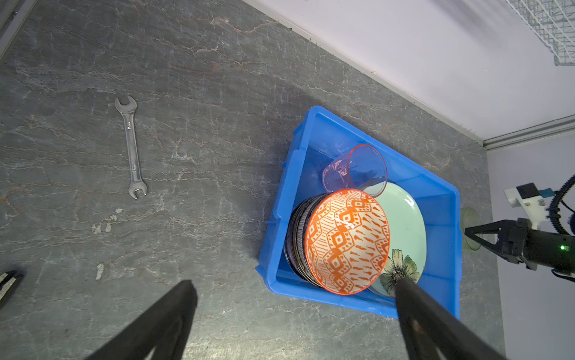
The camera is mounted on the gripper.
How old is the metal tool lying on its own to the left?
I can't tell its age from a photo.
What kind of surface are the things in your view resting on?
A dark grey, stone-look surface with veins
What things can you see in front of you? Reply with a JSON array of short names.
["wrench", "blue bin", "clear cup with a reddish rim", "stack of orange and white patterned dishes", "pale plate with a flower design", "robot arm with a black gripper", "white wire rack"]
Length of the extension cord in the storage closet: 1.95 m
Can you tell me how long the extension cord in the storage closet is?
1.95 m
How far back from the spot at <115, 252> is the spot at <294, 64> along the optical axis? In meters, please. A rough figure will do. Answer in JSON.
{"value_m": 0.17}
